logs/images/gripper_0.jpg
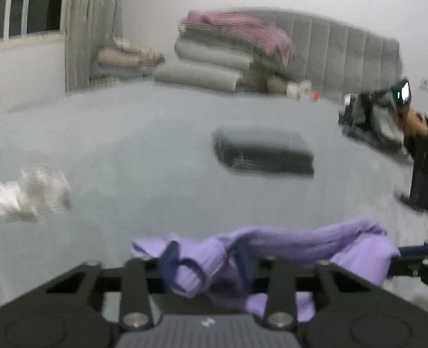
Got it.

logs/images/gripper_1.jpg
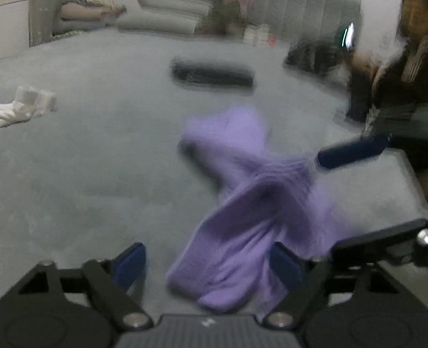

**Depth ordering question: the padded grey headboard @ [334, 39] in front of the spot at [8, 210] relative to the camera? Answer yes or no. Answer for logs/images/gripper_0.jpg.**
No

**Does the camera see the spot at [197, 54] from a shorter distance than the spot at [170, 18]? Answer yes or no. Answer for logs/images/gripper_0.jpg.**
Yes

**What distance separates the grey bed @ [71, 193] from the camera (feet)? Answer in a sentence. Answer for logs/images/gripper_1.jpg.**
The distance between the lens and the grey bed @ [71, 193] is 0.6 ft.

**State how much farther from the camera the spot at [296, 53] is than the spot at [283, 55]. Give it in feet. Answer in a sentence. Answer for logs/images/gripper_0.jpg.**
The camera's distance to the spot at [296, 53] is greater than its distance to the spot at [283, 55] by 1.2 ft.

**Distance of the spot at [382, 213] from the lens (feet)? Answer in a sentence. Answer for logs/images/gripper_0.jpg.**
The camera sees the spot at [382, 213] at a depth of 1.1 ft.

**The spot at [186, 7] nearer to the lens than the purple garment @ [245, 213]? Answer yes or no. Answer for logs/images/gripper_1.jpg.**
No

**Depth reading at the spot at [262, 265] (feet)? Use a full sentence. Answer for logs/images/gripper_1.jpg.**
The camera's distance to the spot at [262, 265] comes out to 0.5 ft.

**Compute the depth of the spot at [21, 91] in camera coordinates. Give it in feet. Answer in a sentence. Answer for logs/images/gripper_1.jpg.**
The range from the camera to the spot at [21, 91] is 0.9 ft.

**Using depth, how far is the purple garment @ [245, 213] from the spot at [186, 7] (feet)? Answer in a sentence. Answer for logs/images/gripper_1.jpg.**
A straight line from the purple garment @ [245, 213] to the spot at [186, 7] would be 4.9 ft long.

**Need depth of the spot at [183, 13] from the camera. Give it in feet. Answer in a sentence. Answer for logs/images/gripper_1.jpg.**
Seen from the camera, the spot at [183, 13] lies at a depth of 4.1 ft.

